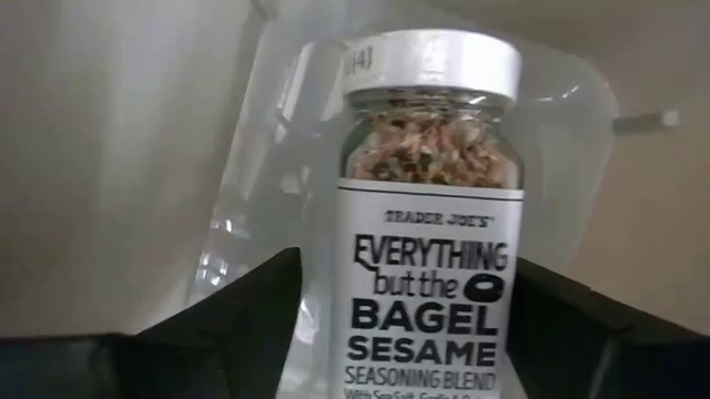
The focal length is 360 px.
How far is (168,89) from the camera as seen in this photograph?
10.9 centimetres

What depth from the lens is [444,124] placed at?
0.252 feet

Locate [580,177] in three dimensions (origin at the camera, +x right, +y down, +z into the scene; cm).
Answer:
(7.6, -0.8, 12.2)

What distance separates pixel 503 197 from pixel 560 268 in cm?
6.6

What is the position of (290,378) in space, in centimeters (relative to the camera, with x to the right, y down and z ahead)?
(-2.3, 6.0, 12.1)

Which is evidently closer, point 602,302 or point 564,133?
point 602,302

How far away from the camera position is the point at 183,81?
109 mm

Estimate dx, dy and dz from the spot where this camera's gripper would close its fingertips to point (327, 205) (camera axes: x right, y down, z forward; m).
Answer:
(-0.021, -0.017, 0.008)

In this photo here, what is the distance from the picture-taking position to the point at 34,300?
0.377 feet

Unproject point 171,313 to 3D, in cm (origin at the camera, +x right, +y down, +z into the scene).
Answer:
(-6.2, 3.7, 11.8)

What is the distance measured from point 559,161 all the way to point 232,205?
0.109 meters

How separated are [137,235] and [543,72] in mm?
141

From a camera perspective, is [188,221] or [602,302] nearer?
[602,302]

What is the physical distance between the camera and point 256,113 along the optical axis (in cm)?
11.3

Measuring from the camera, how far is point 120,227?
0.372 feet

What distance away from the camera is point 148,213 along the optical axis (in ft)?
0.370

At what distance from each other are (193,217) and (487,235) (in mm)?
88

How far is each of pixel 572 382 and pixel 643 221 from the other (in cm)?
8.7

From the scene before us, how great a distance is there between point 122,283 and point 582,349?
0.127m

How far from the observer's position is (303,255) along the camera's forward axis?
0.388 ft

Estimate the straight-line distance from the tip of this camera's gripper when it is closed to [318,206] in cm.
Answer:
3.0

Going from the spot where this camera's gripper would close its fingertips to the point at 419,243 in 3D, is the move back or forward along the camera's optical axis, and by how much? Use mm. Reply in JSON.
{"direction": "back", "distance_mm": 29}

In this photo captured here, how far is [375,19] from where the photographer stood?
0.365ft

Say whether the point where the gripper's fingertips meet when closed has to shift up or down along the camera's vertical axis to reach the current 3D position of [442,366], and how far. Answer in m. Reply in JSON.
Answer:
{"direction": "down", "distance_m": 0.020}

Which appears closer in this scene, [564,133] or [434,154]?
[434,154]
